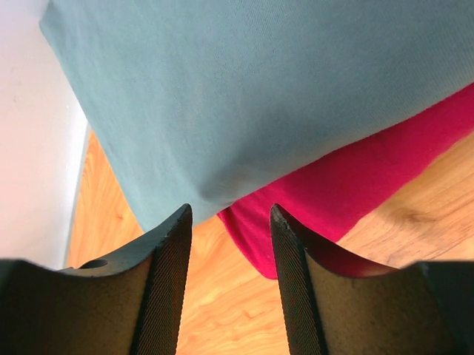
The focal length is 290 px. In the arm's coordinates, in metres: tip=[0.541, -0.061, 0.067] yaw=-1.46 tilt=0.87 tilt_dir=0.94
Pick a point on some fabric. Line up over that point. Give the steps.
Fabric: at (331, 192)
Going straight down, the gripper lands at: (266, 197)
Error right in the picture ≈ 0.039 m
Error up in the picture ≈ 0.013 m
Picture right, in the arm's axes = (cos(yaw), sin(yaw)) = (cos(-1.46), sin(-1.46)) = (0.111, -0.994)
Picture up, in the arm's axes = (-sin(yaw), cos(yaw)) = (0.994, 0.111)
Move = error right × picture right + error up × picture up = 0.039 × (0.111, -0.994) + 0.013 × (0.994, 0.111) = (0.017, -0.037) m
Target = tip + move = (0.541, -0.061) + (0.017, -0.037) = (0.558, -0.098) m
Length of the move = √(0.017² + (-0.037)²) = 0.041 m
Lined up before the move (within 0.02 m)? 0.041 ≥ 0.02, so no
